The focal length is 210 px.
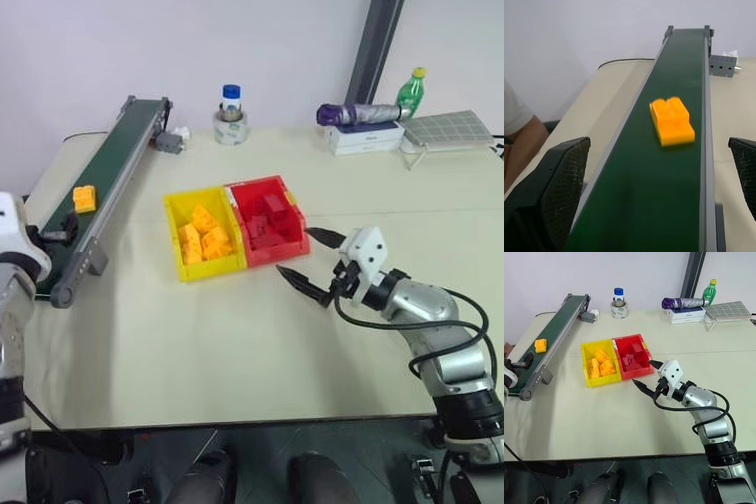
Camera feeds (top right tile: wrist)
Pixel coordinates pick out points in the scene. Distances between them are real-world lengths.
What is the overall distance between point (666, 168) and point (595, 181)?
0.054 meters

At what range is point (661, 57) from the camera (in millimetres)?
363

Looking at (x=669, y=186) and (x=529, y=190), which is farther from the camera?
(x=669, y=186)

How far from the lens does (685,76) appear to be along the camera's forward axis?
0.932 feet

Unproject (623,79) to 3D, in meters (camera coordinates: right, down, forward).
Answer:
(-0.014, -0.108, 0.489)

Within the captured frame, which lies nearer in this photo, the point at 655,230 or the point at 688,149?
the point at 655,230

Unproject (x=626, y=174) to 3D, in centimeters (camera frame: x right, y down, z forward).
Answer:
(-0.3, 3.7, 15.8)

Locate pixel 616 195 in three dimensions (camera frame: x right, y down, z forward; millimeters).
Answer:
(-9, 48, 143)

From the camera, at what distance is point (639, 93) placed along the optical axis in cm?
25.6

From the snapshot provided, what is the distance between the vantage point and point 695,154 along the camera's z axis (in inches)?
6.48

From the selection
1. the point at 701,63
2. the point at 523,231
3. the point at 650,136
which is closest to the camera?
the point at 523,231

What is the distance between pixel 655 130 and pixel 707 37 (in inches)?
14.24

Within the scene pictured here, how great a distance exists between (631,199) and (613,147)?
55 millimetres

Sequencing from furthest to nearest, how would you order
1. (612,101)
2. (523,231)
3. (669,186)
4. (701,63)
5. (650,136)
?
(612,101), (701,63), (650,136), (669,186), (523,231)

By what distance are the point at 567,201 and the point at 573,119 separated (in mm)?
320

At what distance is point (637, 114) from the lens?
218mm

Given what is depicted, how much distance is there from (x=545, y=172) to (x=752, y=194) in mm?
78

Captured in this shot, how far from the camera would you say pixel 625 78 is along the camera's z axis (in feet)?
1.619

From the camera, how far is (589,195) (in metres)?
0.145

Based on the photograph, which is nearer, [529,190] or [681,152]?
[529,190]

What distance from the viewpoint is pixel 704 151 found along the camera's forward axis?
0.547 ft

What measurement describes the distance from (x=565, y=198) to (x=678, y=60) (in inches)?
12.51

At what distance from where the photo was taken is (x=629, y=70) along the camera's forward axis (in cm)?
52.7
